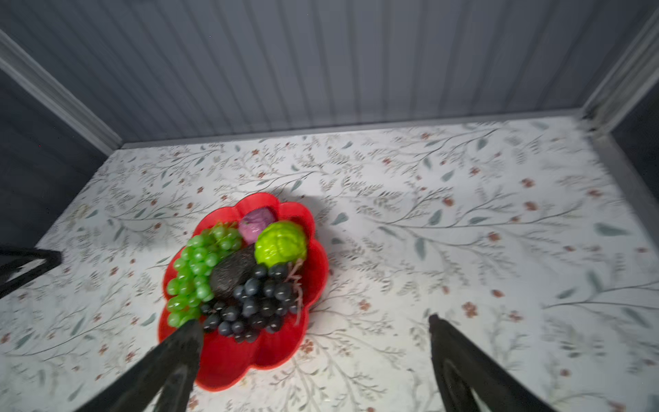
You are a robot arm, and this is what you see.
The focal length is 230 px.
In the direction the fingers point, how far is the bumpy lime-green fruit ahead of the jaws?
About 19.1cm

What is the distance between the camera and the petalled red plastic bowl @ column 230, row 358?
About 29.5cm

Relative to my fingertips, how far to the side is the bumpy lime-green fruit?
Left by 4.8cm

Is the target, the petalled red plastic bowl, left or right of where the fingers are?
Left

Based on the wrist camera, what up or down move of the end effector aligns it with the petalled red plastic bowl?
Down by 21.3cm

